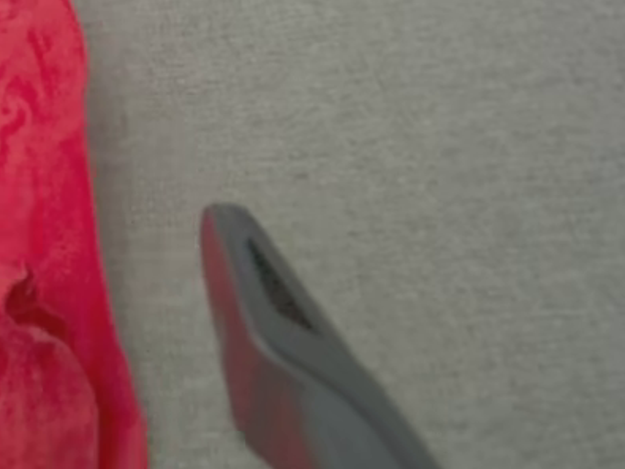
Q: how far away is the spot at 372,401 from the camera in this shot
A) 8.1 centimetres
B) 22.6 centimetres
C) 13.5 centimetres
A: A)
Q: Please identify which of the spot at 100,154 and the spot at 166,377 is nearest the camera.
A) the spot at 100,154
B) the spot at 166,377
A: B)
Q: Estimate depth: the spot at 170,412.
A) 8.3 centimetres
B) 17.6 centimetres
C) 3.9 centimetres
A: B)
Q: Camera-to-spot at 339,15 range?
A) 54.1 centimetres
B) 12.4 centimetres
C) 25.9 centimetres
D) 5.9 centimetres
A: C)
